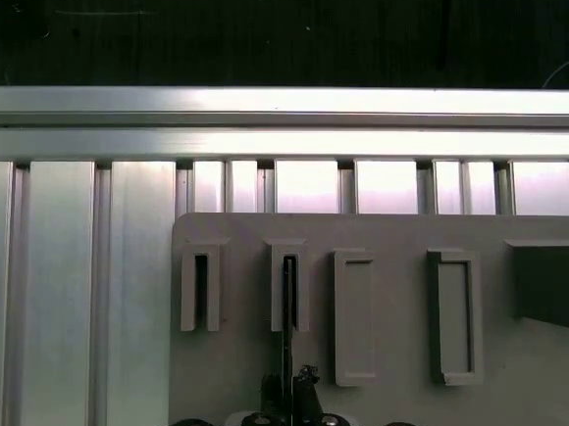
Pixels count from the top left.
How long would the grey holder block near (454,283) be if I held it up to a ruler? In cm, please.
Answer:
It measures roughly 5.9 centimeters.
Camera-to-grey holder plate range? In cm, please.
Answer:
The camera is 18.1 centimeters from the grey holder plate.
